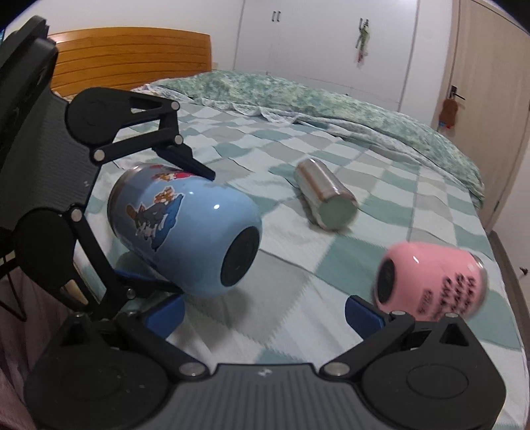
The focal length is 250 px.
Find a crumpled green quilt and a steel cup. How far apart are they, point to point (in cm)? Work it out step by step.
Crumpled green quilt: at (331, 103), depth ≈ 90.2 cm
Steel cup: at (326, 198), depth ≈ 31.6 cm
Difference across the image ≈ 56.3 cm
Depth difference = 90.2 − 31.6 = 58.6 cm
Distance = √(difference across the image² + depth difference²) = √(56.3² + 58.6²) = 81.3 cm
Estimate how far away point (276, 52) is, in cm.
184.7
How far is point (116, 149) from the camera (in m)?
0.125
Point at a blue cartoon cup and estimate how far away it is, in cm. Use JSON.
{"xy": [185, 232], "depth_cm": 13.6}
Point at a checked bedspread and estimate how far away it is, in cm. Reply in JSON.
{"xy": [298, 291], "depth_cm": 23.5}
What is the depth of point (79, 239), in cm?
11.2
